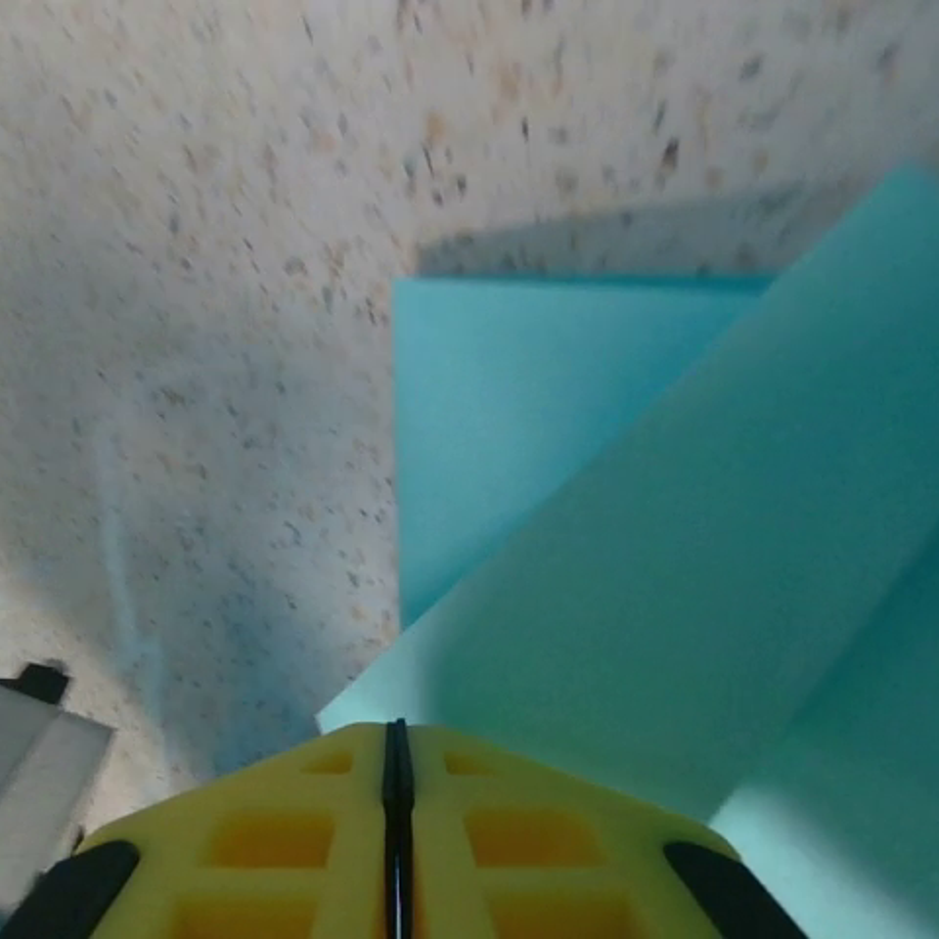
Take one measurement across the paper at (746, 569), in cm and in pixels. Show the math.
Actual size ≈ 2.8 cm
Endpoints: (621, 436), (832, 659)
Size in pixels = √((832 − 621)² + (659 − 436)²) = 307 px
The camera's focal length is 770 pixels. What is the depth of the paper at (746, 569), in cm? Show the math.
Depth = focal length × actual size ÷ size in pixels = 770 × 2.8 ÷ 307 = 7.0 cm
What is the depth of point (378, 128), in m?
0.12
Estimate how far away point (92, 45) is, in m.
0.18
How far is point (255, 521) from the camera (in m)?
0.16
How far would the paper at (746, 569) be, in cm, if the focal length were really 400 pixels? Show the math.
Depth = focal length × actual size ÷ size in pixels = 400 × 2.8 ÷ 307 = 3.6 cm
